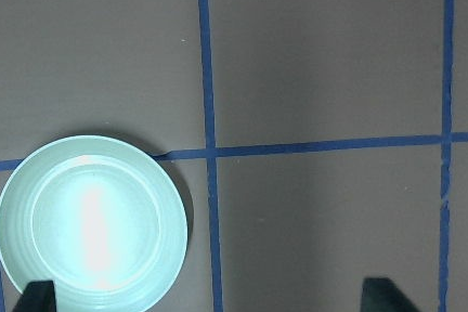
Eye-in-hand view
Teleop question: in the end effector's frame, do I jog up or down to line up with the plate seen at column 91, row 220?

Go down.

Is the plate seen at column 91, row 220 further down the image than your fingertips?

No.

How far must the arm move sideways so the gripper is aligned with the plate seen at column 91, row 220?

Looks like 10.3 cm to the left.

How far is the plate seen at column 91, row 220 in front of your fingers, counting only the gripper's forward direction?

About 35.5 cm.

